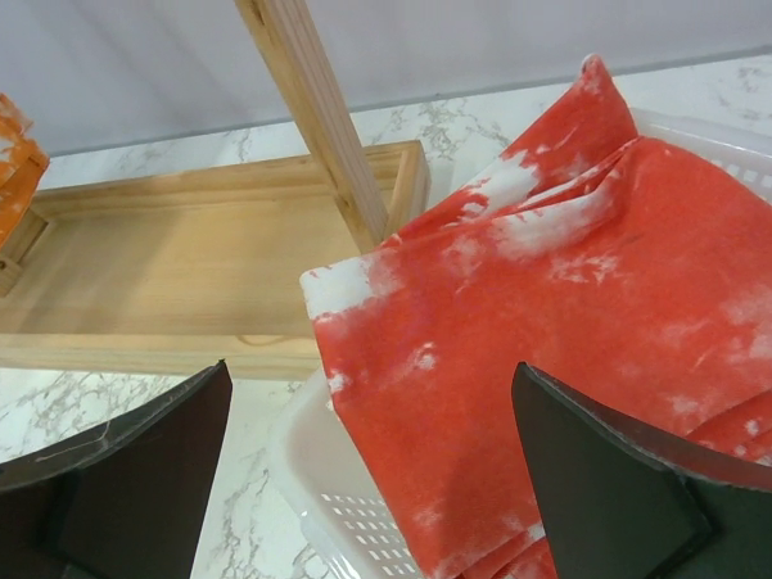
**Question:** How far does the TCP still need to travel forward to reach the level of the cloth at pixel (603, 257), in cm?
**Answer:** 12.9 centimetres

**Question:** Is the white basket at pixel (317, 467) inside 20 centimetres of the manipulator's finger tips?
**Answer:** yep

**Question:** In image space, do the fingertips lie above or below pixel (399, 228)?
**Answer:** below

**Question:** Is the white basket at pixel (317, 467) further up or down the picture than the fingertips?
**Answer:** down

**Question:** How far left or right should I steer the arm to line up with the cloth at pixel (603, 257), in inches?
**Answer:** right by 5.3 inches

